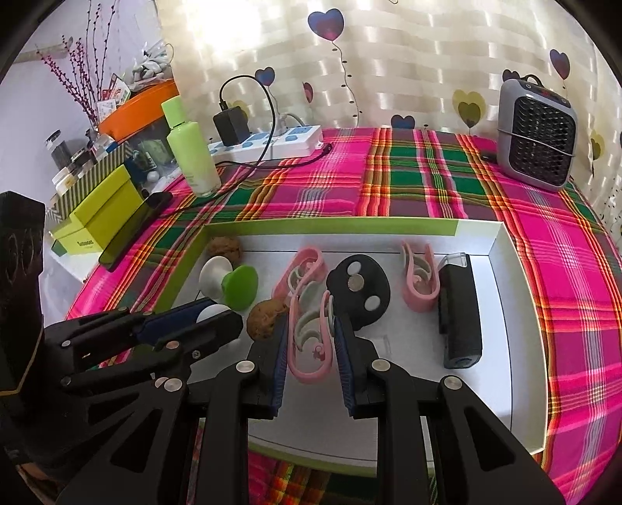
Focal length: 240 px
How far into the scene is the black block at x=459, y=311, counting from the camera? 4.2 inches.
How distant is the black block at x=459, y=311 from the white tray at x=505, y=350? 2.0 inches.
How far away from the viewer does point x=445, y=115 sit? 13.2 inches.
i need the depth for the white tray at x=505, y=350 4.1 inches.
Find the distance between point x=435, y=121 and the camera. 13.7 inches.
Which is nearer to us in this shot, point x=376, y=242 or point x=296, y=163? Point x=376, y=242.
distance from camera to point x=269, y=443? 4.1 inches.
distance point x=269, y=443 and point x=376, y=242 5.8 inches.
